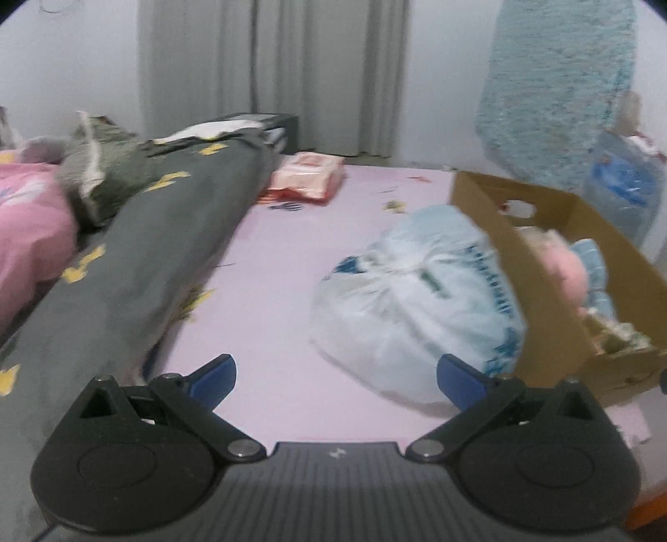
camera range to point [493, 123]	152.3 cm.
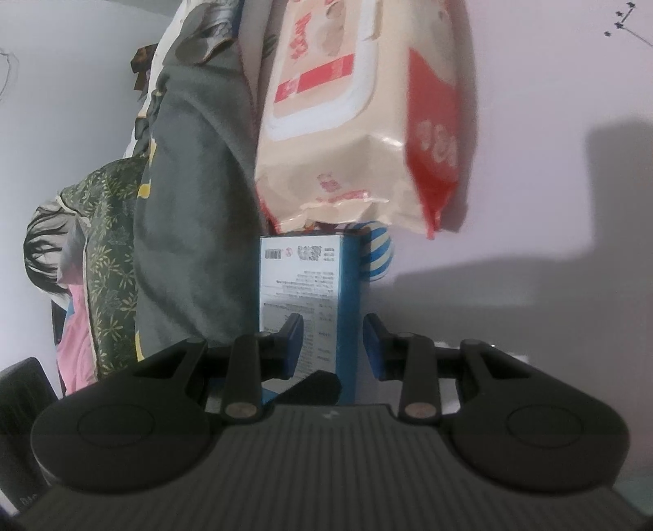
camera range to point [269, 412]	6.0 cm.
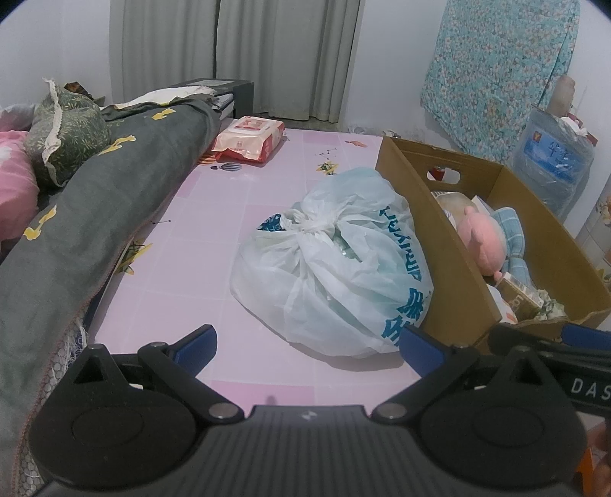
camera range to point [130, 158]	36.6 cm.
